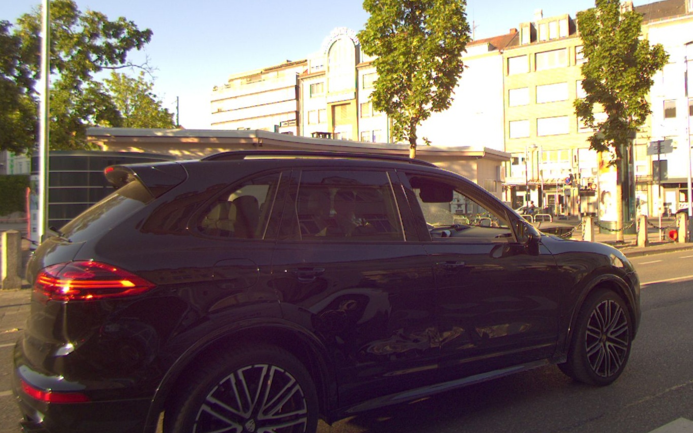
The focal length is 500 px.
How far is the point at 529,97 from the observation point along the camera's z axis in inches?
1917

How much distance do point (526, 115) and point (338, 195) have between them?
1981 inches

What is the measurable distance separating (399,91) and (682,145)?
128 feet

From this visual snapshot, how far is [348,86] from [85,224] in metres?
59.7

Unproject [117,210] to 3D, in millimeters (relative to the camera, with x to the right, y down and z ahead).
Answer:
(-1087, -33, 2451)

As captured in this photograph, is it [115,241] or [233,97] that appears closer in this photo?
[115,241]

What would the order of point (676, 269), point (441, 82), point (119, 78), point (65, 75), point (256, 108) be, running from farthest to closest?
point (256, 108) → point (119, 78) → point (65, 75) → point (441, 82) → point (676, 269)

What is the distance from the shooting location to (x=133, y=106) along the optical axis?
1257 inches

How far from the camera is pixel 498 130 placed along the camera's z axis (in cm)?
5061

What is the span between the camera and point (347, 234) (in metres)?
2.94

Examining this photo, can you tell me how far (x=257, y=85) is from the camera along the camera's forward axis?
229ft

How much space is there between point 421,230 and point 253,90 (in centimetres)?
6940

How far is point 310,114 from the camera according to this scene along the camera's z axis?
64.6m

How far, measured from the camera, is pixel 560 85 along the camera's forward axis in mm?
47020

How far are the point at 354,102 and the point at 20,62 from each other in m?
48.8

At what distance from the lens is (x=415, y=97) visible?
12.8 metres

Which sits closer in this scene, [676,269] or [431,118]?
[676,269]

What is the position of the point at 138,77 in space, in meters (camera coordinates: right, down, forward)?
(-13.63, -8.80, 33.15)

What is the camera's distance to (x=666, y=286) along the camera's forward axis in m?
7.94

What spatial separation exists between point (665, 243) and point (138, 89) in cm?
3135

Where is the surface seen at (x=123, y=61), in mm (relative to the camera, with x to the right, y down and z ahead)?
(-10383, -6954, 23534)

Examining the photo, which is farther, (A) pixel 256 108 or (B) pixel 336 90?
(A) pixel 256 108

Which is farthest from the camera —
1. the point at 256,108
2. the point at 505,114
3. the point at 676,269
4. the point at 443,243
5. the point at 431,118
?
the point at 256,108
